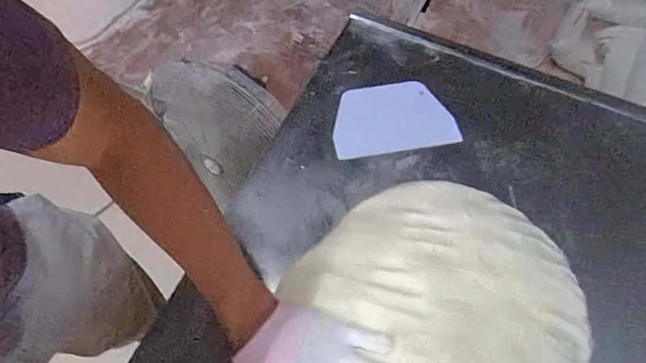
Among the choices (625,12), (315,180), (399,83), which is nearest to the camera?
(315,180)

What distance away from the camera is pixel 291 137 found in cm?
65.8

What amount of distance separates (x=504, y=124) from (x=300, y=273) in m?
0.406

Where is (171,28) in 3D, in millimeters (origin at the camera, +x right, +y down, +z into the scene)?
(-614, -620, 1688)

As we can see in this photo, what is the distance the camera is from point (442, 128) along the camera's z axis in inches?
25.73

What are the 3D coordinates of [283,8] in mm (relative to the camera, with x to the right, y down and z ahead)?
(-161, -709, 1710)

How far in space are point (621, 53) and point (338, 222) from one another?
4.460ft

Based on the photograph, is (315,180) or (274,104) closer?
(315,180)

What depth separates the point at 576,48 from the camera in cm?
151.5

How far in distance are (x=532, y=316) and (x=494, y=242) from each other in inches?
3.78

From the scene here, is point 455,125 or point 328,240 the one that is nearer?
point 328,240

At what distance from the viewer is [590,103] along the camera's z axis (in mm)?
682

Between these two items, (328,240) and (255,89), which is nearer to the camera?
(328,240)

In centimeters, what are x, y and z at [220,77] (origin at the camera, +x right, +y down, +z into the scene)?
(-25.3, -25.6, 102.6)

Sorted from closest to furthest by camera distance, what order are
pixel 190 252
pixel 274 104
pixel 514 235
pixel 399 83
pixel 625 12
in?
pixel 190 252 < pixel 514 235 < pixel 399 83 < pixel 274 104 < pixel 625 12

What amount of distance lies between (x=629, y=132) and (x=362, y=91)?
0.421 meters

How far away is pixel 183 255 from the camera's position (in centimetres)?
44.5

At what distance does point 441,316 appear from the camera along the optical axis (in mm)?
476

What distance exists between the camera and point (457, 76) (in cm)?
69.6

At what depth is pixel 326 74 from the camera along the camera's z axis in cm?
70.4

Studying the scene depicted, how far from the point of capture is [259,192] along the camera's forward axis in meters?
0.612

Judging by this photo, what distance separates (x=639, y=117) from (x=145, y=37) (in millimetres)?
1604

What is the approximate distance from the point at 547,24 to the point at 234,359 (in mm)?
1710
